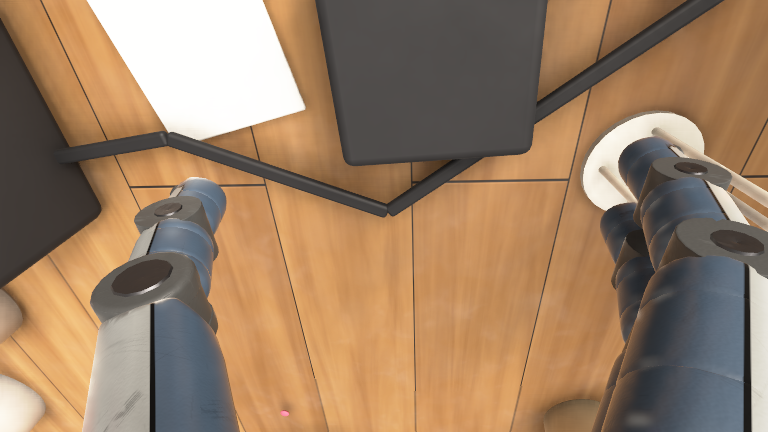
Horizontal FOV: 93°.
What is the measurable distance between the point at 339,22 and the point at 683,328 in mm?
214

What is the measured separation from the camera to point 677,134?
271 millimetres

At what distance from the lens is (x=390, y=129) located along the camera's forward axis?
0.24 metres

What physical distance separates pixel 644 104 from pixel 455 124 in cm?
15.0

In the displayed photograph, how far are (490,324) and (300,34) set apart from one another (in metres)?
0.33

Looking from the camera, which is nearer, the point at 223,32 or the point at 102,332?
the point at 102,332

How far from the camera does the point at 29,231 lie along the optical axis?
11.06 inches

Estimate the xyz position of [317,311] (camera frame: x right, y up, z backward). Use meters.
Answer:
(-0.074, -0.106, -0.411)

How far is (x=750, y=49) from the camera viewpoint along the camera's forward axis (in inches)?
9.69

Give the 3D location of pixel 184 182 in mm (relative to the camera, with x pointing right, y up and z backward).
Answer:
(-69, 12, -128)

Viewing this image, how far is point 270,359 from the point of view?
0.46m

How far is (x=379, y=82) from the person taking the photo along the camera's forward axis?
0.23m

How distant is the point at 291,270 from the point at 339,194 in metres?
0.12

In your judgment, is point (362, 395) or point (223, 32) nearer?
point (223, 32)

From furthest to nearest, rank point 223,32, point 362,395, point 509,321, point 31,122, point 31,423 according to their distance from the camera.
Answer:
1. point 31,423
2. point 362,395
3. point 509,321
4. point 31,122
5. point 223,32

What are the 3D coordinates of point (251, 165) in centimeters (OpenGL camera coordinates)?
(-10.5, 4.0, -29.2)

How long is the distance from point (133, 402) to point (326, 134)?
262 mm

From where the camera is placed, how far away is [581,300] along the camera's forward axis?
374 millimetres

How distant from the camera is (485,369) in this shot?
1.455ft

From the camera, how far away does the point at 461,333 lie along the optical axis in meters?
0.41

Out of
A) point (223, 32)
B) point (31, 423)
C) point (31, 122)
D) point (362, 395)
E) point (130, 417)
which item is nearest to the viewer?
point (130, 417)

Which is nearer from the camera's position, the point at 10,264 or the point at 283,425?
the point at 10,264

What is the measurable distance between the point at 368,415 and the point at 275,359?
16.0 cm
